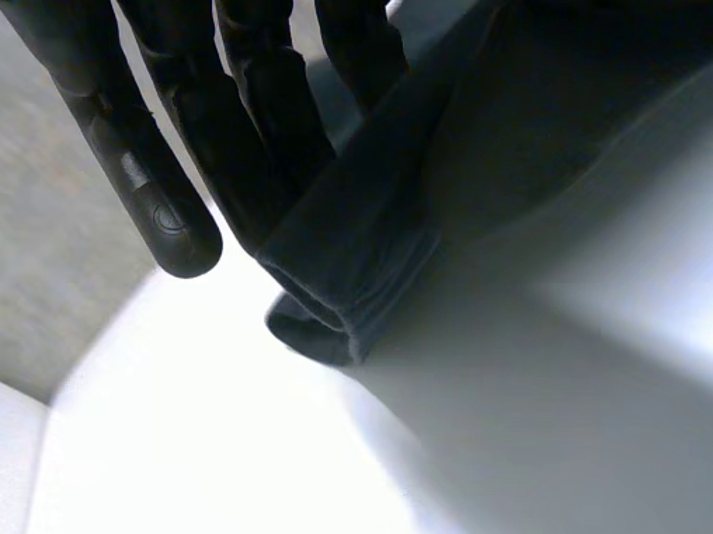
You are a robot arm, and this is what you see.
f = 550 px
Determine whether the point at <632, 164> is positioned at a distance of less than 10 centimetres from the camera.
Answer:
No
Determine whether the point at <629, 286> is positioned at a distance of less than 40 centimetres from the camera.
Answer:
Yes
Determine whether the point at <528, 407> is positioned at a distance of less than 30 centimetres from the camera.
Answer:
Yes
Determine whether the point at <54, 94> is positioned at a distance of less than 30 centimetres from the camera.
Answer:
No
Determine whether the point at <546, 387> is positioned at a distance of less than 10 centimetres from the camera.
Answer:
No
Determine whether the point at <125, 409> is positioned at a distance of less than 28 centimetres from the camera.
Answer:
No
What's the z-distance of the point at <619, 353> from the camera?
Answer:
Roughly 19.1 centimetres
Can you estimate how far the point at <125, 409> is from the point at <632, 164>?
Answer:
Roughly 44.5 centimetres
